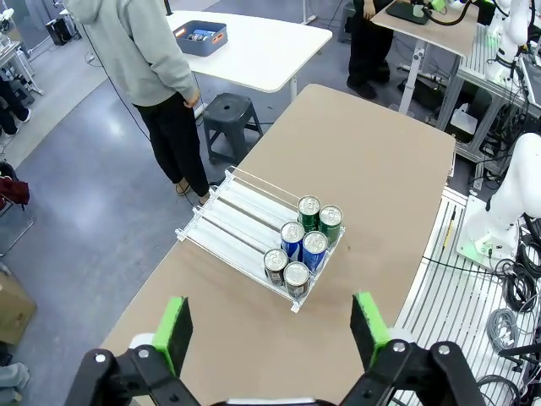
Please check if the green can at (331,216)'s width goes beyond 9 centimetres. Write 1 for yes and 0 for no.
0
